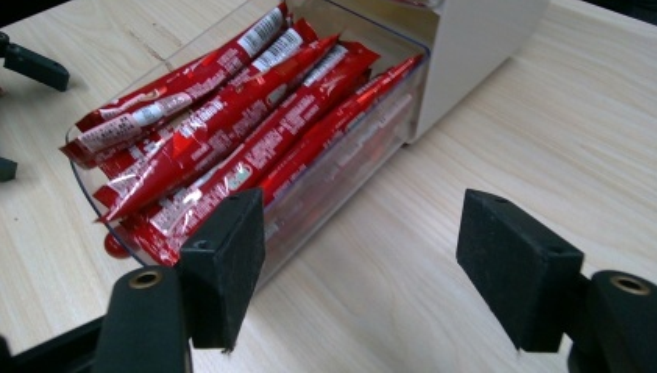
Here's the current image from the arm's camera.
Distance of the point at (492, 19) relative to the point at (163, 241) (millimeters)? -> 210
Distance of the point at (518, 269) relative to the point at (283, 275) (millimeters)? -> 142
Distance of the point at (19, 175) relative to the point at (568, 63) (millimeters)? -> 439
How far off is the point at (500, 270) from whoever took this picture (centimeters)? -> 8.1
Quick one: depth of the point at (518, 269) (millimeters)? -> 74
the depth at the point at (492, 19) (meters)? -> 0.193
